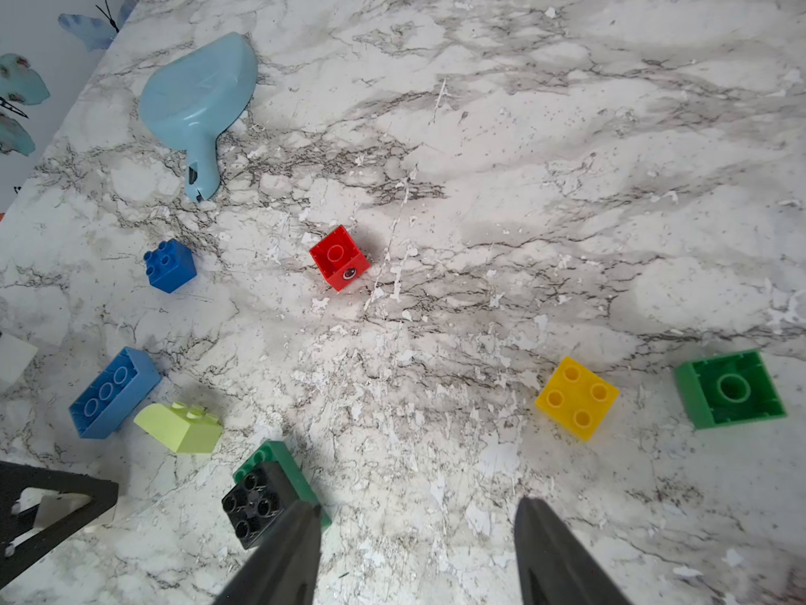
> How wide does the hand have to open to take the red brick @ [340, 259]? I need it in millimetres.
about 32 mm
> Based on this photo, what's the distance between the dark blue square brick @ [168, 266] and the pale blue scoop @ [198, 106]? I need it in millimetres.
about 161 mm
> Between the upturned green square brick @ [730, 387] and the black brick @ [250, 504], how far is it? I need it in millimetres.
about 264 mm
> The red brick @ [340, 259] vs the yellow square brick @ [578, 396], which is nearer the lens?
the yellow square brick
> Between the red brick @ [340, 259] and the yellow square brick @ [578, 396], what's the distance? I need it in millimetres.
about 177 mm
